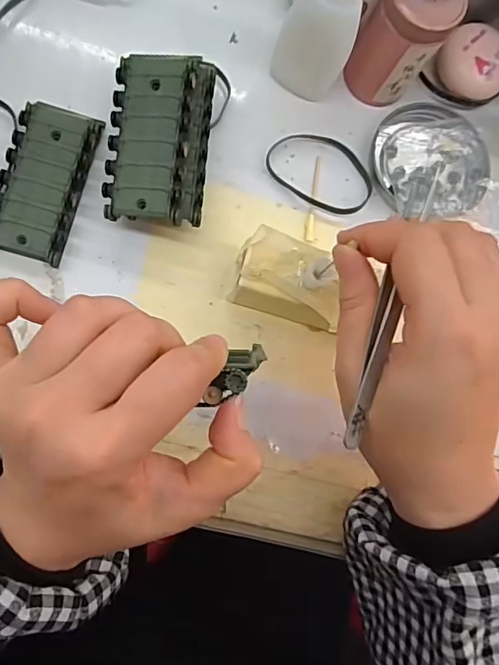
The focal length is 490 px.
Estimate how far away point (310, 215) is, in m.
0.308
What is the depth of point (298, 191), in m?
0.311
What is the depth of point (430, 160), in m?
0.314
